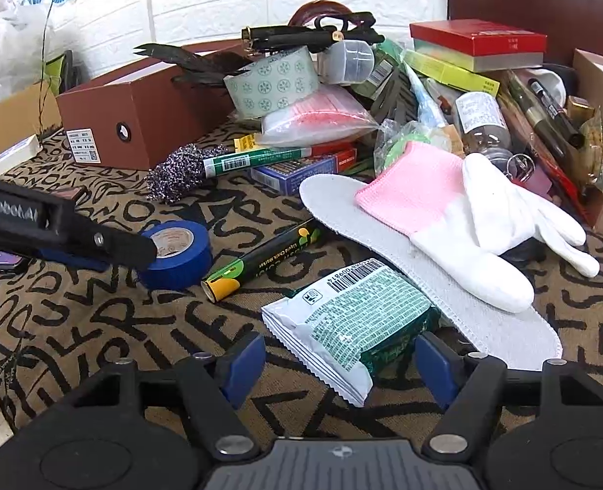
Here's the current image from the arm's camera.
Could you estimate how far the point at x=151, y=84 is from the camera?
35.2 cm.
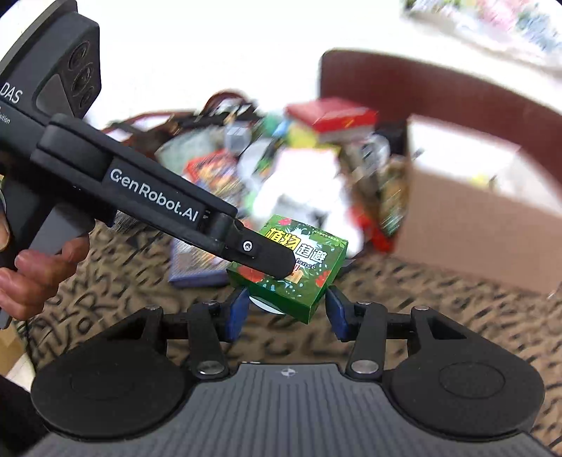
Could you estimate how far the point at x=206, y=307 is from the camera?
9.1 cm.
